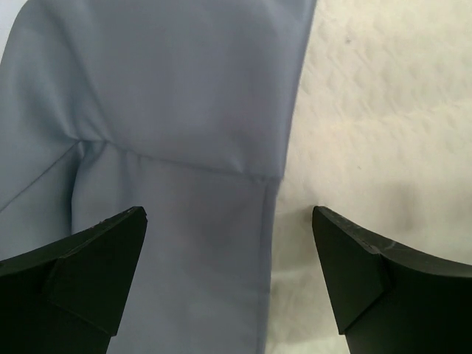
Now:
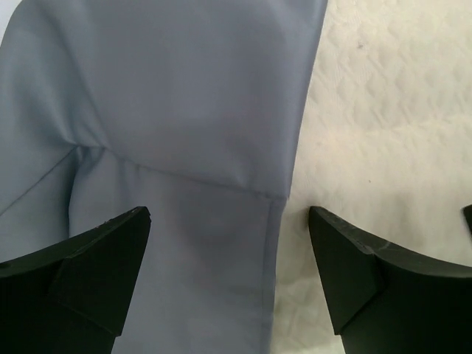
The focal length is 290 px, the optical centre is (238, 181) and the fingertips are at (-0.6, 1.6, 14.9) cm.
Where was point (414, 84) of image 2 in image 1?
[398, 76]
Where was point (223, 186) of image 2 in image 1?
[219, 172]
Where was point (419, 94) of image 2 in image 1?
[403, 86]
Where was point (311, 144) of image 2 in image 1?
[303, 132]
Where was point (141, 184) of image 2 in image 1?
[143, 173]
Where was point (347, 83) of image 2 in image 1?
[336, 76]
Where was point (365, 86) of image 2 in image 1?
[353, 78]
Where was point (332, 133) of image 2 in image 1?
[323, 122]
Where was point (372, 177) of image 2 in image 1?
[361, 164]
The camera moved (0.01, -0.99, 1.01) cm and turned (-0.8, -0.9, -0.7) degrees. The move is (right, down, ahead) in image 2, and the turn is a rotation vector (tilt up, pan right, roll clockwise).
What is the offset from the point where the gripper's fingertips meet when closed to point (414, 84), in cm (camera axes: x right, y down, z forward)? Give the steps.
Same point in image 1: (398, 76)
Lens distortion: small
Without the rotation = (398, 76) rotated by (0.8, 0.9, 0.7) degrees = (406, 72)
Parallax in y = 72 - 84 = -12 px
Pixels from centre = 72 - 181 = -109 px
Depth = (focal length * move down - pixels from centre * move ahead) / parallax = (290 * (-0.99) - (-109) * 1.01) / (-12) = (-287.1 - (-110.09)) / (-12) = -177.01 / (-12) = 14.8 cm
Right of the camera = (x - centre x) * depth / focal length = (414 - 238) * 14.8 / 290 = 9.0 cm
Down from the camera = (y - centre y) * depth / focal length = (84 - 181) * 14.8 / 290 = -5.0 cm
From the fingertips = (right, down, depth) - fingertips = (9.0, -5.0, 14.8) - (-0.6, 1.6, 14.9) = (9.6, -6.6, -0.1) cm
Would the fingertips close on that exact spot? no
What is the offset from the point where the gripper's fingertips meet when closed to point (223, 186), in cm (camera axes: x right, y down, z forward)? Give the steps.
Same point in image 1: (219, 172)
Lens distortion: small
Without the rotation = (219, 172) rotated by (0.8, 0.9, 0.7) degrees = (224, 168)
Parallax in y = 168 - 186 = -18 px
Pixels from centre = 168 - 181 = -13 px
Depth = (focal length * move down - pixels from centre * move ahead) / parallax = (290 * (-0.99) - (-13) * 1.01) / (-18) = (-287.1 - (-13.13)) / (-18) = -273.97 / (-18) = 15.2 cm
Right of the camera = (x - centre x) * depth / focal length = (223 - 238) * 15.2 / 290 = -0.8 cm
Down from the camera = (y - centre y) * depth / focal length = (186 - 181) * 15.2 / 290 = 0.3 cm
From the fingertips = (right, down, depth) - fingertips = (-0.8, 0.3, 15.2) - (-0.6, 1.6, 14.9) = (-0.2, -1.3, 0.3) cm
Would the fingertips close on that exact spot? maybe
